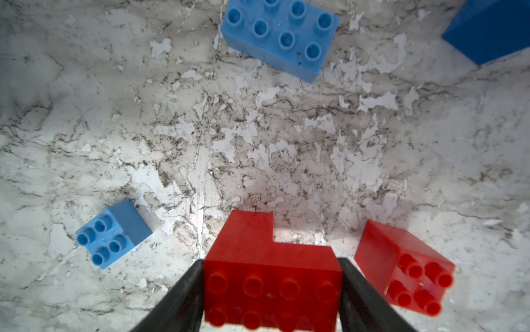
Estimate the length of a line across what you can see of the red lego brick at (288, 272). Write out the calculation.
True span ≈ 5.9 cm
Opposite edges: (204, 266), (341, 277)
Span in the image = sqrt((341 - 204)^2 + (277 - 266)^2) = 137 px
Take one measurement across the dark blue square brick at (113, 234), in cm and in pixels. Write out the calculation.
True span ≈ 3.1 cm
Opposite edges: (98, 214), (126, 252)
Span in the image = sqrt((126 - 98)^2 + (252 - 214)^2) = 47 px
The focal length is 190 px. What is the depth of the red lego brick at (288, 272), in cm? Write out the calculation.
Distance = focal length * true span / span in the image = 190 * 5.9 / 137 = 8.2 cm
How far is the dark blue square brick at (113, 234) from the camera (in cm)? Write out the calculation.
Distance = focal length * true span / span in the image = 190 * 3.1 / 47 = 12.5 cm
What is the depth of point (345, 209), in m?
0.138
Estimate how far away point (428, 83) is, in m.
0.125
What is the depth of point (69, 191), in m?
0.147
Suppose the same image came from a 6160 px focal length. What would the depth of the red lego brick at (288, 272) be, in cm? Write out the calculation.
Distance = focal length * true span / span in the image = 6160 * 5.9 / 137 = 265.3 cm
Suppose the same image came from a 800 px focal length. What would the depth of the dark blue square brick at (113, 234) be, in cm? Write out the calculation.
Distance = focal length * true span / span in the image = 800 * 3.1 / 47 = 52.8 cm
